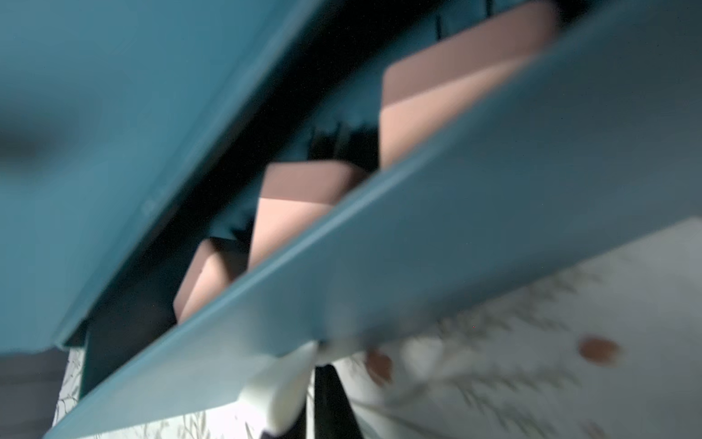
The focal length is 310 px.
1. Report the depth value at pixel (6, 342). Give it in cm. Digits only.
8.6
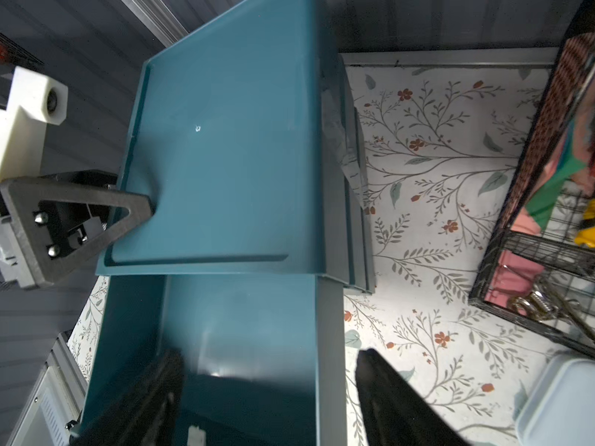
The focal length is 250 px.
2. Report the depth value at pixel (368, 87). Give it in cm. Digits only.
39.2
